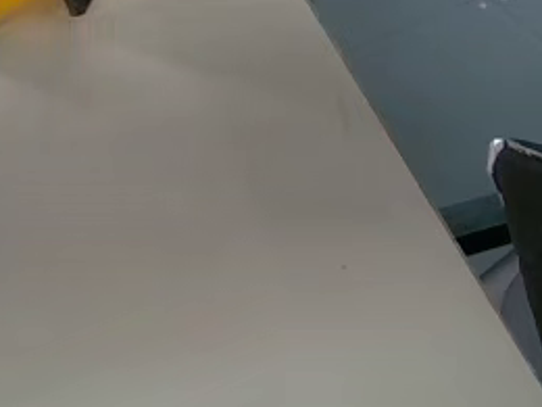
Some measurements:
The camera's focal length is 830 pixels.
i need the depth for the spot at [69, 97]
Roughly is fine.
30 centimeters
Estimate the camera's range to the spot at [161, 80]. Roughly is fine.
30 centimeters
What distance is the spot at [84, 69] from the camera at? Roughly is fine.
31 centimeters
